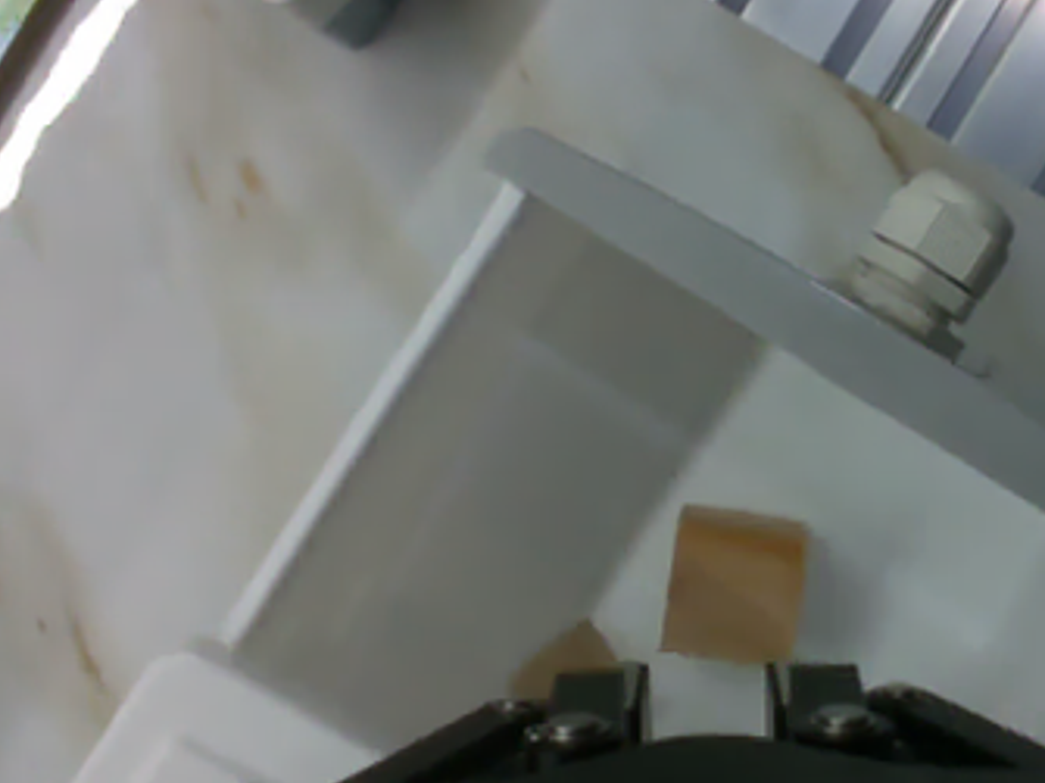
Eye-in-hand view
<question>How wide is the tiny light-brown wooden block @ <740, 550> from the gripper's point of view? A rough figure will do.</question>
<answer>3 cm</answer>
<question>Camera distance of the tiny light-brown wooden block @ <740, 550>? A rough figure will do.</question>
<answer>32 cm</answer>
